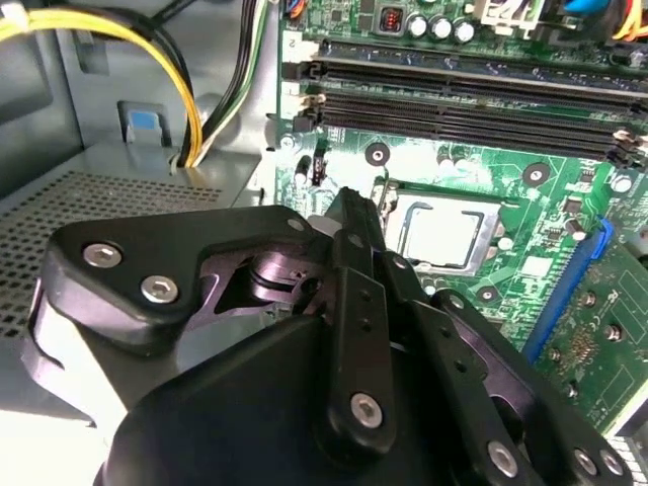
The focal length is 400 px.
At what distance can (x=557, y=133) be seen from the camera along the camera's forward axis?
0.172 m

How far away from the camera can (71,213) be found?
0.151 m

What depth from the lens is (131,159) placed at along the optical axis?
0.194 metres

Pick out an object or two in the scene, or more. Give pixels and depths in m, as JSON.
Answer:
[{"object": "cpu", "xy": [440, 231], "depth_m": 0.205}]

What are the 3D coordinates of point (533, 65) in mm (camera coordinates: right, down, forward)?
(84, -70, 158)

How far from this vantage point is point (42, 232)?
0.140m

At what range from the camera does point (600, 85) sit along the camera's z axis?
14.0 cm

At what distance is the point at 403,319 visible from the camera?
10.2 centimetres

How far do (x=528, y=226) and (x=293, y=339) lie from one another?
0.167 meters

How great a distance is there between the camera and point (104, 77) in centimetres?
19.5

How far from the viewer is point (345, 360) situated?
7.1 centimetres

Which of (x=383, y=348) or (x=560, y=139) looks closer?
(x=383, y=348)

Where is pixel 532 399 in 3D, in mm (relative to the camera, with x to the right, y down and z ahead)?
(49, 37, 94)

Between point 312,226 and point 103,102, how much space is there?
0.474 feet

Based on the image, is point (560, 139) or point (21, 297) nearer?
point (21, 297)

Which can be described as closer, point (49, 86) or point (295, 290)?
point (295, 290)

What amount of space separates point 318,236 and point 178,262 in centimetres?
5.3

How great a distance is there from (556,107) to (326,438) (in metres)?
0.173
